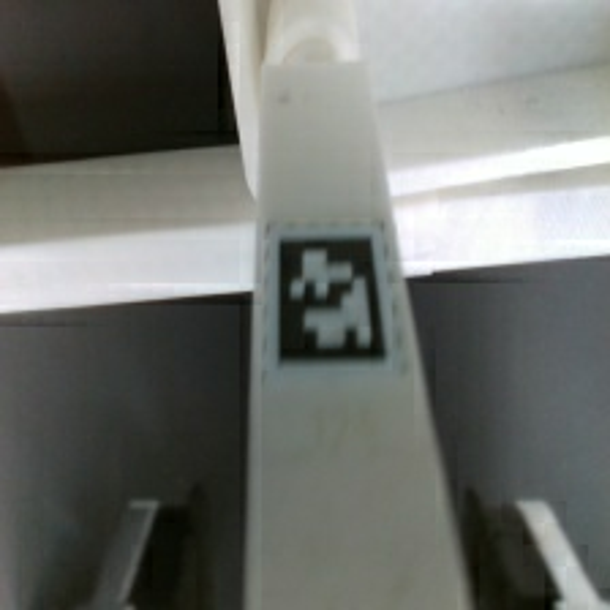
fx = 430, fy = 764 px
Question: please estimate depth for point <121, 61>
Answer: 0.162 m

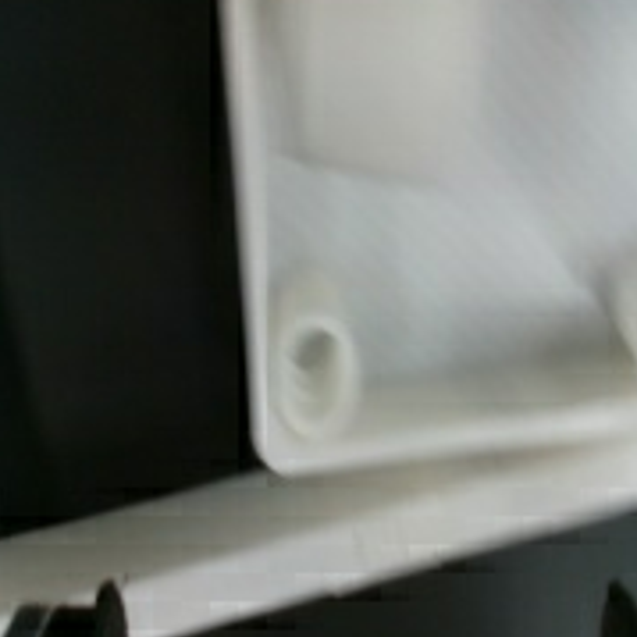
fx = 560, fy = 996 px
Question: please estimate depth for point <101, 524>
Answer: 0.267 m

